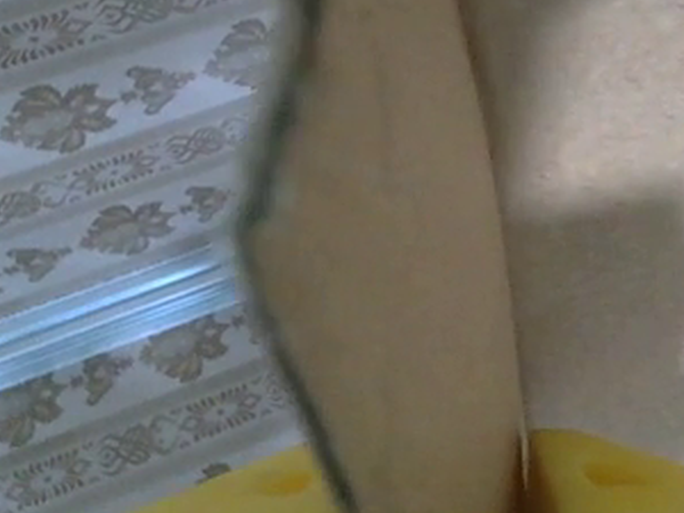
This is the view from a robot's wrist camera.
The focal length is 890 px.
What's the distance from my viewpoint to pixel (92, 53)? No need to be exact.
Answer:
55 cm
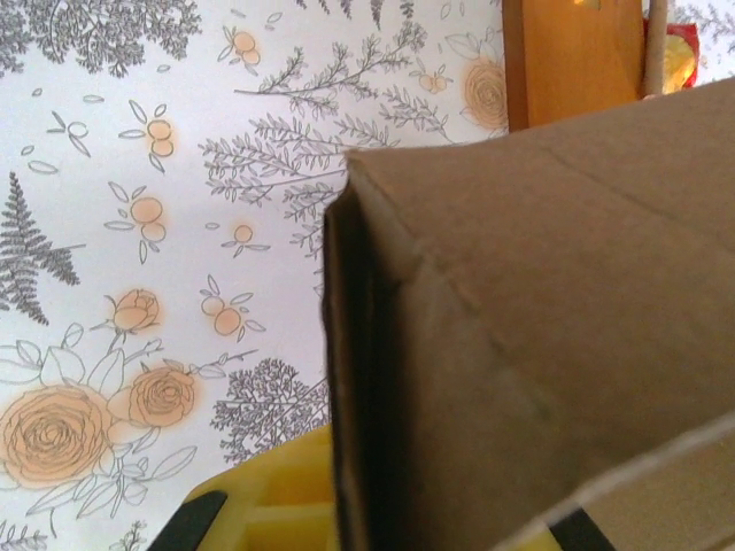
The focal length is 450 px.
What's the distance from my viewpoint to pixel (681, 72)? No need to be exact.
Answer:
35 cm
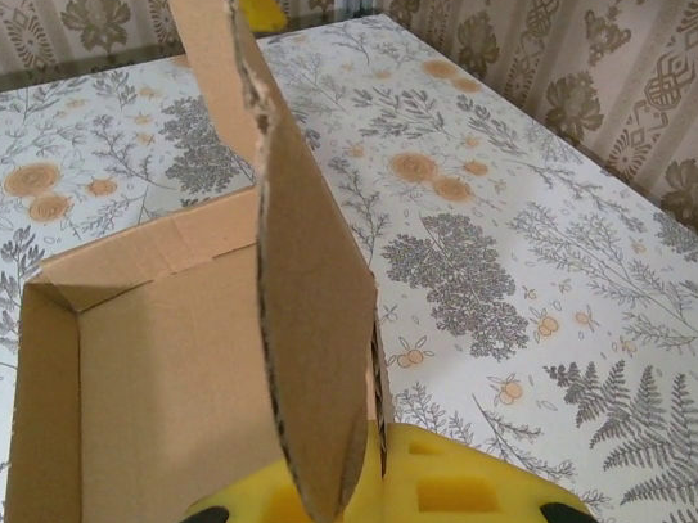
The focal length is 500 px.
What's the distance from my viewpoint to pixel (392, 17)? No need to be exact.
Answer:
66 cm
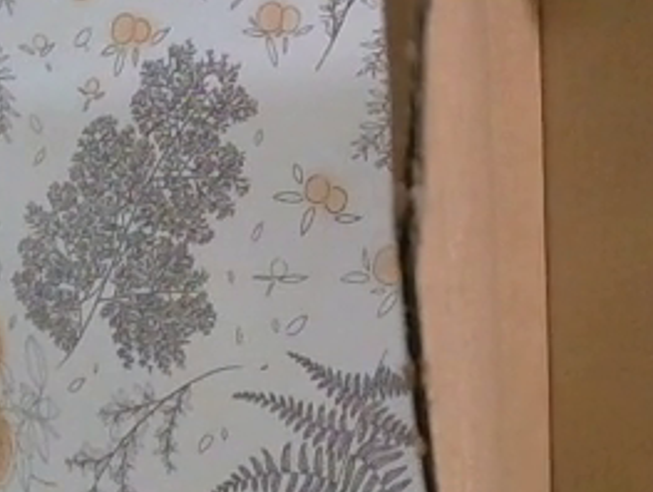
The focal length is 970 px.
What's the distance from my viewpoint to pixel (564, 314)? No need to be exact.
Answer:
26 cm
